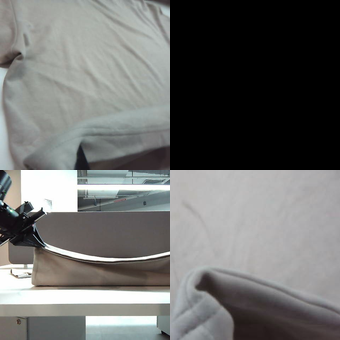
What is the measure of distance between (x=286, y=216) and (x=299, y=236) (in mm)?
25

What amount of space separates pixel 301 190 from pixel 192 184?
0.202 m

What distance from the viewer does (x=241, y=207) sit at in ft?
0.913

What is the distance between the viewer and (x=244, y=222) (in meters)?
0.271

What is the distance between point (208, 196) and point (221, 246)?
8.4cm

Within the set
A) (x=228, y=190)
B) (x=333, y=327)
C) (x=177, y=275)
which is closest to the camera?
(x=333, y=327)

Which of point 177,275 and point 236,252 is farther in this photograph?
point 177,275

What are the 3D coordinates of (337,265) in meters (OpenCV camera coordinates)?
(0.062, 0.008, 0.194)

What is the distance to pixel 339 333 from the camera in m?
0.163

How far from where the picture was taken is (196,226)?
34.0 cm

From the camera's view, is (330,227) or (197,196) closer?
(330,227)

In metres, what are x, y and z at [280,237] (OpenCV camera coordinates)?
(0.024, -0.017, 0.234)

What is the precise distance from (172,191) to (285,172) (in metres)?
0.247

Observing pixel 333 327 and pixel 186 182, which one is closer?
pixel 333 327

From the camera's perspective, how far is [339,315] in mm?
157

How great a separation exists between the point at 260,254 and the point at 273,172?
0.087 metres

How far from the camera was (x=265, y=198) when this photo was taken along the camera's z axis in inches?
10.02

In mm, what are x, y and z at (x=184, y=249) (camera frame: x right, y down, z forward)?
(-104, -8, 354)

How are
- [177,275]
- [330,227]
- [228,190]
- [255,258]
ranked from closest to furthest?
[330,227] → [255,258] → [228,190] → [177,275]

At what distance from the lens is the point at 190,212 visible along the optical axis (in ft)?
1.171

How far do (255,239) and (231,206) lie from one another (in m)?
0.062

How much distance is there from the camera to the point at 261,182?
262mm

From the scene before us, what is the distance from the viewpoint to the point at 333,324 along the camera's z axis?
0.158m
